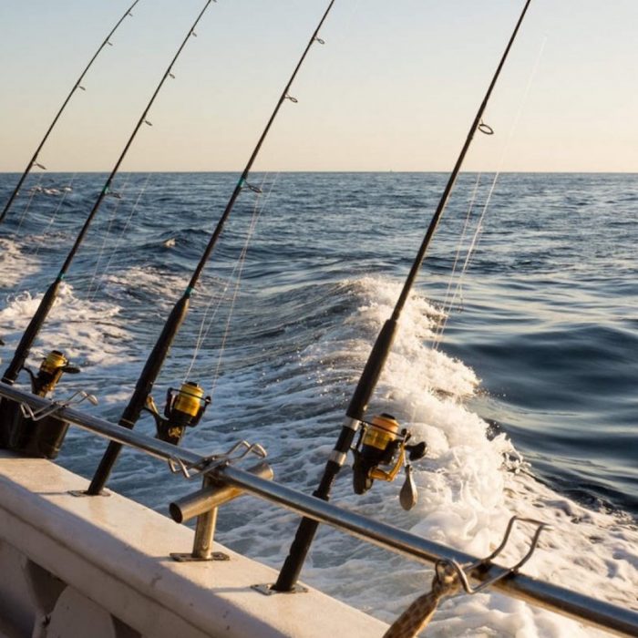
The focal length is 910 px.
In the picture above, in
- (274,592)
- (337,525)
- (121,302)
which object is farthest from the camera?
(121,302)

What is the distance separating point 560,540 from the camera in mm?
4699

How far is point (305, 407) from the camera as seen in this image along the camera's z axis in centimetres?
657

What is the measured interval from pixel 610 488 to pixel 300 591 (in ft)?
14.2

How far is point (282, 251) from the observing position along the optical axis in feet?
59.7

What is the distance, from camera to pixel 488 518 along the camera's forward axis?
4.73 m

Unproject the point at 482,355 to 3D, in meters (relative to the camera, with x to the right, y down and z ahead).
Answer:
(1.67, 0.37, 9.28)

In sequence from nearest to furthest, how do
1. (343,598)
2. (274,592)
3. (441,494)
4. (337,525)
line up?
(337,525) < (274,592) < (343,598) < (441,494)

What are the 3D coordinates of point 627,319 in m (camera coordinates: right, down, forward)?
(3.80, 0.01, 11.21)

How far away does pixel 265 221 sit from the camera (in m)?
25.0

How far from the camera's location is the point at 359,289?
11188mm

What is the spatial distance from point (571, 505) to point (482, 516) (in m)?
0.88

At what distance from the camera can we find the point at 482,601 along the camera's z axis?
12.0 feet

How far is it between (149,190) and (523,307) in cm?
3904

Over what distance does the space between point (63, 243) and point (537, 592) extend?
18320 mm

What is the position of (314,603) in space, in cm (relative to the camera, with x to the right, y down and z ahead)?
(-1, 58, 186)

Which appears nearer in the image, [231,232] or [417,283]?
[417,283]

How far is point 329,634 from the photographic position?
170 centimetres

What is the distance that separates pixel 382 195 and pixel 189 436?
111ft

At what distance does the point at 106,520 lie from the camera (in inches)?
84.8

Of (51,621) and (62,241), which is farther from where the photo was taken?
(62,241)

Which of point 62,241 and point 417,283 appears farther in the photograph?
point 62,241

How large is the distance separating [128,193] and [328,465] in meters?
40.2
